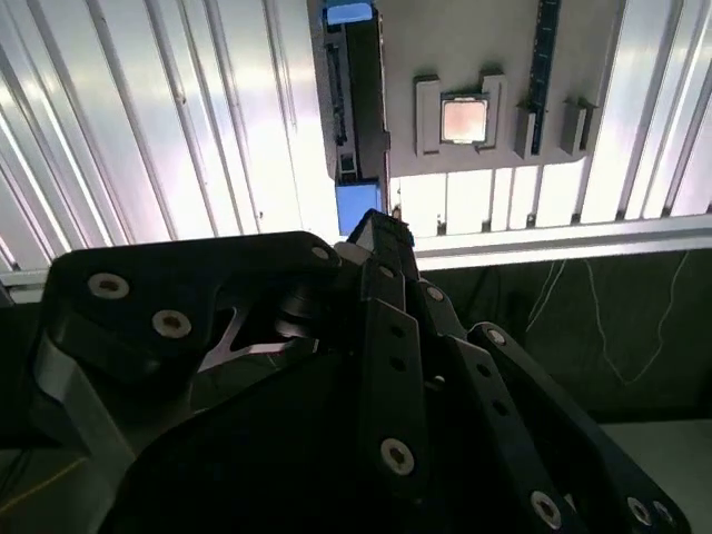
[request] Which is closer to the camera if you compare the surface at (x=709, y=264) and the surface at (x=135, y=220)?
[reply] surface at (x=135, y=220)
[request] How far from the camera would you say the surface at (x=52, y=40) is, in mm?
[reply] 309
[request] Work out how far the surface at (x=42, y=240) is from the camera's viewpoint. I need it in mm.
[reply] 400
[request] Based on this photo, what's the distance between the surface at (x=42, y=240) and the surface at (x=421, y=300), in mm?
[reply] 412
